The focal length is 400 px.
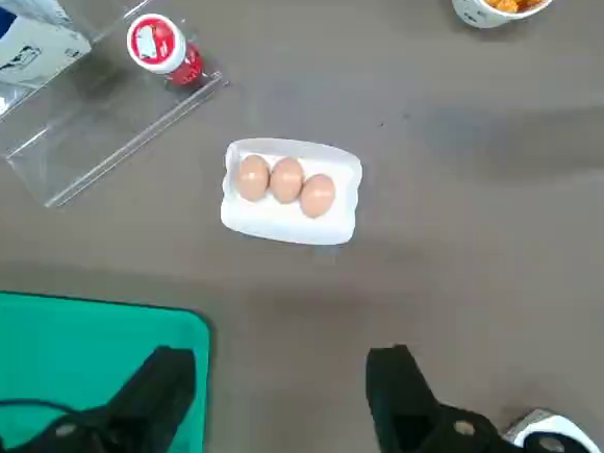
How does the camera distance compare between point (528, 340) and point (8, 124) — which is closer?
point (8, 124)

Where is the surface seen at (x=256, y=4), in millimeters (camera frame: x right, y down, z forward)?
(-57, -278, 503)

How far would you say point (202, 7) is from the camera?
505 millimetres

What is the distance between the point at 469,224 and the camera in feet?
1.787

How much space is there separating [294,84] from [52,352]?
504 millimetres

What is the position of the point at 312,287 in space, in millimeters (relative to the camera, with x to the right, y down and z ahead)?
(15, 85, 560)

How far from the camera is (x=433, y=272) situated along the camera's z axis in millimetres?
555

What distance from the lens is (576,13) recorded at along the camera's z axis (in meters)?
0.500

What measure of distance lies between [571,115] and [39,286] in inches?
29.90

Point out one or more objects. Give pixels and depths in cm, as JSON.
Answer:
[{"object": "brown table", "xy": [462, 266], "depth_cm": 55.4}, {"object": "egg box", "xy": [291, 194], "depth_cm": 51.0}]

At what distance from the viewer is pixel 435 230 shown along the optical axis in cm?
54.6

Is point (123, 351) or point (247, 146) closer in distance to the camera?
point (247, 146)

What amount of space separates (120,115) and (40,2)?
16.0 cm

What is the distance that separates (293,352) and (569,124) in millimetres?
486

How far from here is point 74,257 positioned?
557mm

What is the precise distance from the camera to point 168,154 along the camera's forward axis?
1.752ft

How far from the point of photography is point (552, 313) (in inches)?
22.17
